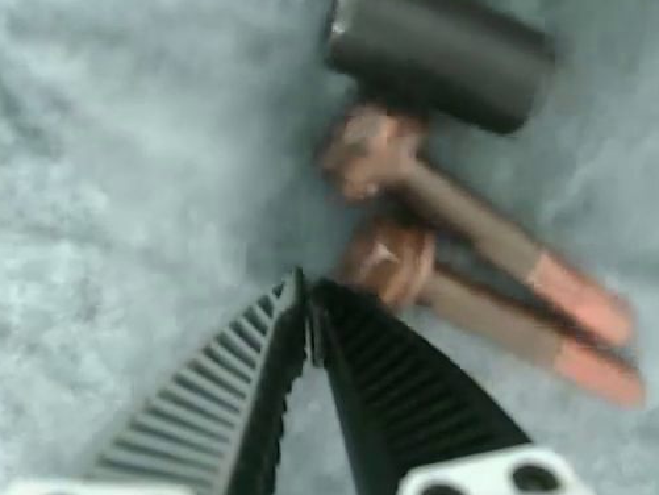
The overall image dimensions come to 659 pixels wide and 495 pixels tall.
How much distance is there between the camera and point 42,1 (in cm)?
10.8

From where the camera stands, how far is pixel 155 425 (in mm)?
91

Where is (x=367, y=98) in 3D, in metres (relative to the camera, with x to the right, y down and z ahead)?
(0.007, -0.029, 0.115)

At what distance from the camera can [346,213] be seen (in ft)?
0.42

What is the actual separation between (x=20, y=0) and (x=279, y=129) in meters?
0.05

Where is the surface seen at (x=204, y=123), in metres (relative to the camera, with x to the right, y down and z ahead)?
(-0.025, -0.025, 0.119)

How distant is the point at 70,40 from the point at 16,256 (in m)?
0.05

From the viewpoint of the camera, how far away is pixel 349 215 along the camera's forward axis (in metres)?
0.13

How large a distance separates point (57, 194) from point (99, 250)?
0.049 ft

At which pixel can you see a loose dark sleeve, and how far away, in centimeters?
[438,44], 10.2 centimeters

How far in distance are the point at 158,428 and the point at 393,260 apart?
5.7 cm

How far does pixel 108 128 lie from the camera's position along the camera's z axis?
0.392 ft

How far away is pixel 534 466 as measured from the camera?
0.08 m

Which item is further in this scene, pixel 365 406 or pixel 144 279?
pixel 144 279

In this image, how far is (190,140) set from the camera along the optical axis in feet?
0.40

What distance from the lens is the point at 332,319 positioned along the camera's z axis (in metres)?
0.12

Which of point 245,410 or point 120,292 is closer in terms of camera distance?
point 245,410
